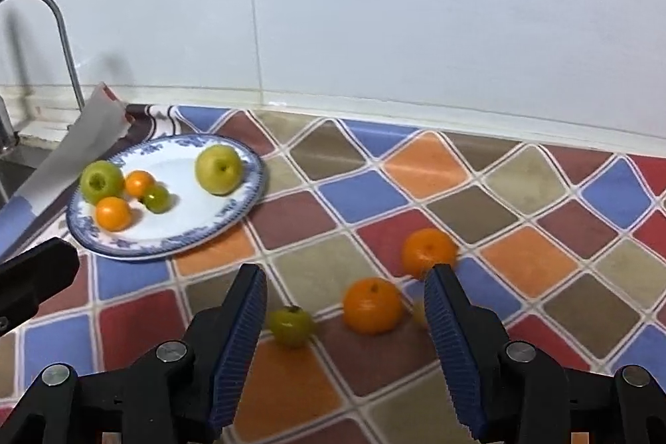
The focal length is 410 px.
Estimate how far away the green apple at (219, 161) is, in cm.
39.4
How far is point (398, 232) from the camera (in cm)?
36.0
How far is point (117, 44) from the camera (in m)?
0.497
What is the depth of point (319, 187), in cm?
41.7
